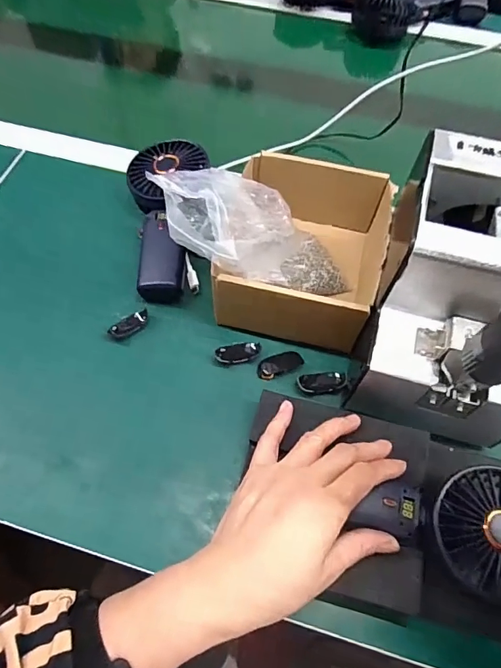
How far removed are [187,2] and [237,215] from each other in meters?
0.719

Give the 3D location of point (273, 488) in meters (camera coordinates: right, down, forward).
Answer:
(0.015, 0.102, 0.285)

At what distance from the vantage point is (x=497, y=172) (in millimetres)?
346

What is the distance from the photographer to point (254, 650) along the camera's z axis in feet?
1.586

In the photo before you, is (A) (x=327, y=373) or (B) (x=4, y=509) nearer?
(B) (x=4, y=509)

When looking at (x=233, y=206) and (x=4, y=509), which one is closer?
(x=4, y=509)

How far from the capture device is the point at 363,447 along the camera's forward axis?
12.42 inches

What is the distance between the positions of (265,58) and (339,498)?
0.875m

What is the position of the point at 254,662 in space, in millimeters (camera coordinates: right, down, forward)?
(5, 379, 477)

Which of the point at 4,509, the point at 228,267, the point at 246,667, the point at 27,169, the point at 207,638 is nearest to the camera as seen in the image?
the point at 207,638

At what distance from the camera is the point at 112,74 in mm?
1322

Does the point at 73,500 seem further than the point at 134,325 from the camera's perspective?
No

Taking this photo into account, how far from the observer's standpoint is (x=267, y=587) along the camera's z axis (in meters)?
0.251

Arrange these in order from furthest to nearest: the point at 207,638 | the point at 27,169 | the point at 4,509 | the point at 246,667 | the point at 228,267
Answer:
the point at 27,169 > the point at 246,667 > the point at 228,267 > the point at 4,509 > the point at 207,638

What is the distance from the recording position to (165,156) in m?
0.485

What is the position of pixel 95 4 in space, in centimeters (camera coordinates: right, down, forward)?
(-28.4, -59.1, 86.7)

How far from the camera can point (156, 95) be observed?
1369mm

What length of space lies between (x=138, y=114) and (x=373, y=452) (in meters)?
1.383

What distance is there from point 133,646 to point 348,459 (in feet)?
0.577

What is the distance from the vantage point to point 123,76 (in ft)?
4.367

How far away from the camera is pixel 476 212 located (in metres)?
0.379

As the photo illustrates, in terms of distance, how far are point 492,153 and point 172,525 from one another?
36.7cm

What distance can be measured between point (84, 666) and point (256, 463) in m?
0.158
